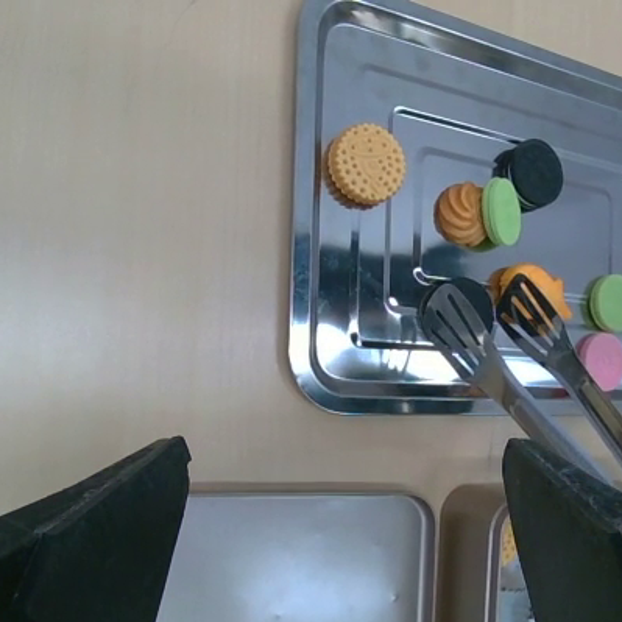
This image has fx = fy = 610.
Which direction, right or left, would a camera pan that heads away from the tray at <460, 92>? left
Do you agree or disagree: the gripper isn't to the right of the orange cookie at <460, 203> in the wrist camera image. agree
